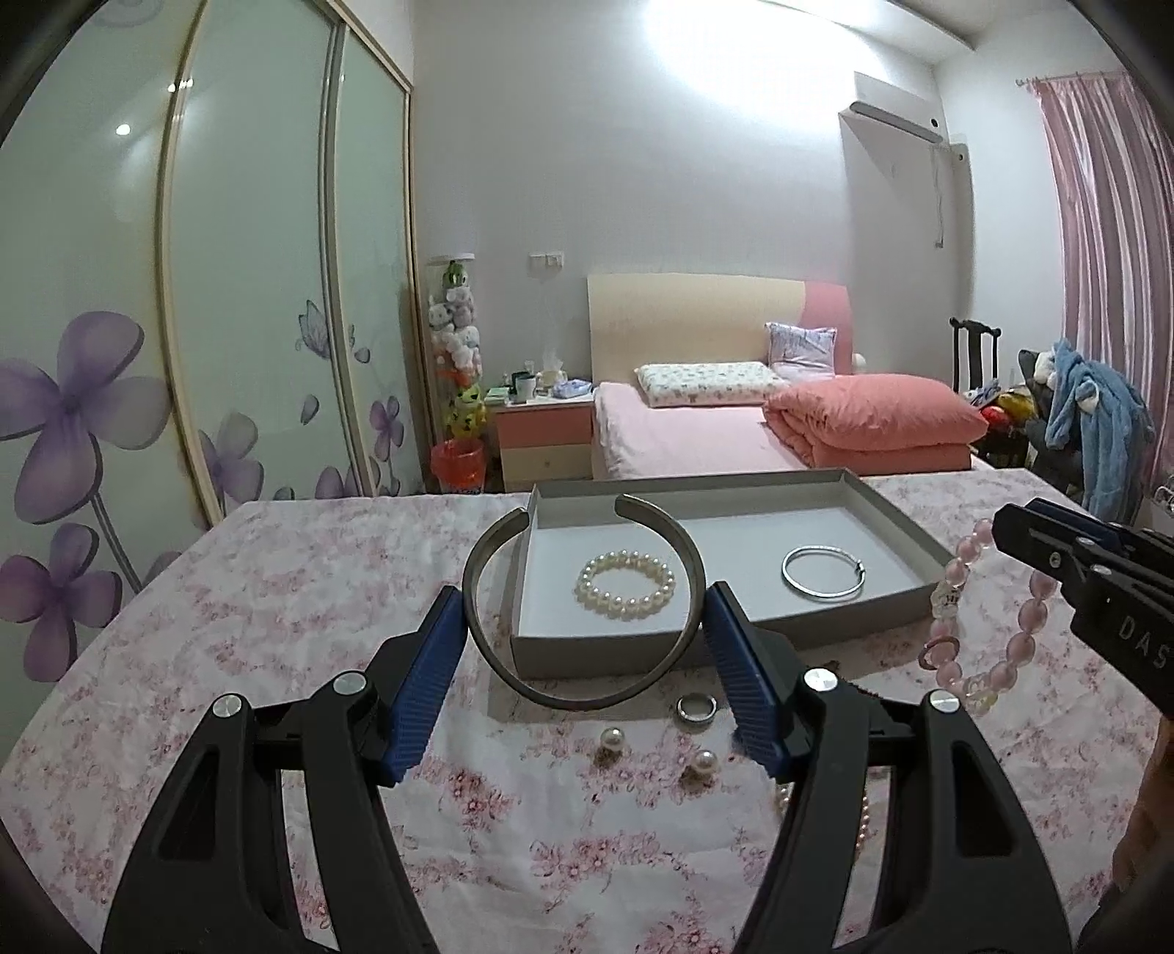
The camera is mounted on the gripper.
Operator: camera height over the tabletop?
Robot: about 7.9 inches
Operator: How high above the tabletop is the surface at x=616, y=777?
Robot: about 0.0 inches
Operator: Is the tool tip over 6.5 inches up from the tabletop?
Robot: no
